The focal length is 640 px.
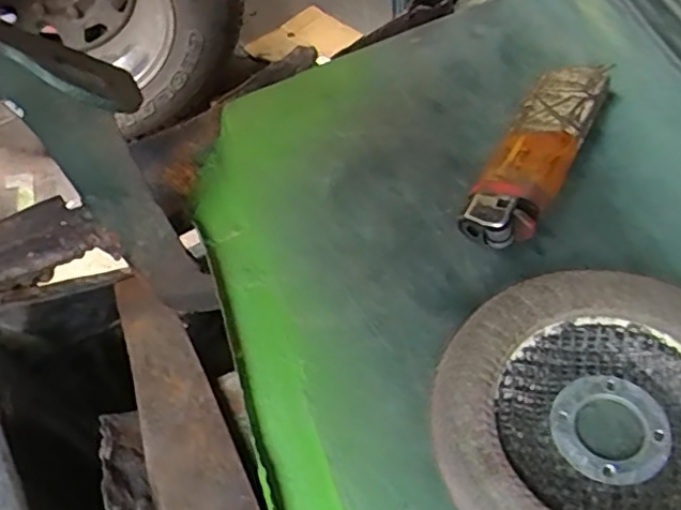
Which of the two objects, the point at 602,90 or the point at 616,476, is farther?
the point at 602,90

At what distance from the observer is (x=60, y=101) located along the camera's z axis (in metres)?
0.19

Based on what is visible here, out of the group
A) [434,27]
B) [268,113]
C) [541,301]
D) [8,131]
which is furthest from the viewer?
[8,131]

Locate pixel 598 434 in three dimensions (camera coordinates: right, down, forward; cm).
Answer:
(6.4, 4.5, 15.9)

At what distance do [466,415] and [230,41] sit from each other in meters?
1.49

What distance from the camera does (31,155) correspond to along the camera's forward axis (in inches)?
57.35

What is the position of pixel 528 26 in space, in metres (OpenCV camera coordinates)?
(0.076, -0.093, 0.259)

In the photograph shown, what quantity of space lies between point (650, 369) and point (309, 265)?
10.1cm

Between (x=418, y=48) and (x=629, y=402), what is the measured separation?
16.3 centimetres

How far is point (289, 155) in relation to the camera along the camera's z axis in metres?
0.23

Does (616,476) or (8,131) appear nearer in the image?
(616,476)

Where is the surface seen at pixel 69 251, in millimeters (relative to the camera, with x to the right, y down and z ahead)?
(-110, -2, 260)

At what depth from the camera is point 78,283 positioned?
359mm

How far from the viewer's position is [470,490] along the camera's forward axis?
0.480 feet

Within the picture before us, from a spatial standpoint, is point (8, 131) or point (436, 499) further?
point (8, 131)

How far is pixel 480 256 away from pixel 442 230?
0.049 ft

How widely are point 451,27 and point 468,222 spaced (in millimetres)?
116

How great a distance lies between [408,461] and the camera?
162 mm

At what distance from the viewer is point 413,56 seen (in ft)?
0.85

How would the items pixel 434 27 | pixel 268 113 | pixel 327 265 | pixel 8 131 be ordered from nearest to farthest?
pixel 327 265 < pixel 268 113 < pixel 434 27 < pixel 8 131

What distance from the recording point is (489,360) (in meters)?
0.16

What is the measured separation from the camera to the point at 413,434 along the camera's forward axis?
16.5 cm

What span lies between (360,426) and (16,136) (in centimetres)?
148.0
